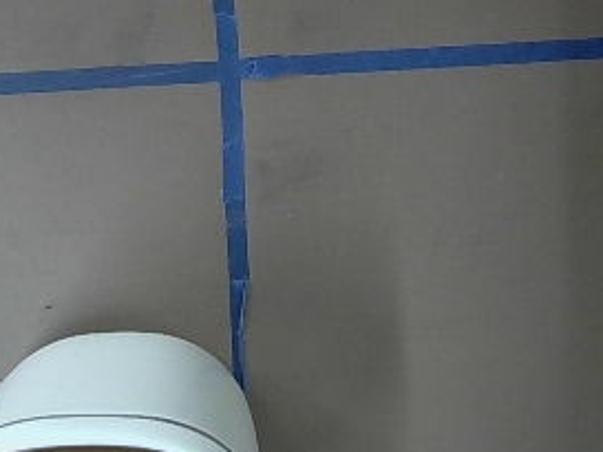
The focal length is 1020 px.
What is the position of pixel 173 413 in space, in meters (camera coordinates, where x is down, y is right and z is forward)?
(0.072, -0.049, 0.396)

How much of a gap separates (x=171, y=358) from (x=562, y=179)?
0.669ft

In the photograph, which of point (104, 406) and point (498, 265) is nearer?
point (104, 406)

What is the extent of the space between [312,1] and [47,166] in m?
0.146

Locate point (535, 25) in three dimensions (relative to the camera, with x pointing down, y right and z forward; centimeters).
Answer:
(-9.4, 11.0, 47.7)

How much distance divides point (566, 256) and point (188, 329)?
187 millimetres

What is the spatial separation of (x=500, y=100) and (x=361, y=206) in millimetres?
83

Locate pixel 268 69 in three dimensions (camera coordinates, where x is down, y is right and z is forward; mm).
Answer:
(-73, -15, 472)

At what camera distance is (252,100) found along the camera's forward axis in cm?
47.5

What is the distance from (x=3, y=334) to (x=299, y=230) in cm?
15.1

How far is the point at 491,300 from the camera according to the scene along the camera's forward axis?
1.659ft

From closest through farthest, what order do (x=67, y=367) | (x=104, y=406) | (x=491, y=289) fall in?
(x=104, y=406), (x=67, y=367), (x=491, y=289)

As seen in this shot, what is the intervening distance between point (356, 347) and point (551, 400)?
0.333 ft

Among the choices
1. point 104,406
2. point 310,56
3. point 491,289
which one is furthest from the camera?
point 491,289

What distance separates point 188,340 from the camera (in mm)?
499

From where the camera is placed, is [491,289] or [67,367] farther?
[491,289]

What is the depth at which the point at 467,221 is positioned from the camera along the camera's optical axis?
1.627 ft

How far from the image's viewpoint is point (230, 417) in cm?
43.6

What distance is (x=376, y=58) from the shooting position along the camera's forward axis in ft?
1.559

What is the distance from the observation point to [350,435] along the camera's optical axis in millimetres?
516

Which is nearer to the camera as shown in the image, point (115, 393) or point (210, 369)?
point (115, 393)

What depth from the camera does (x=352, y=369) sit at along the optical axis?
508mm

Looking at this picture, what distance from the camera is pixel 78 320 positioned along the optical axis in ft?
1.617
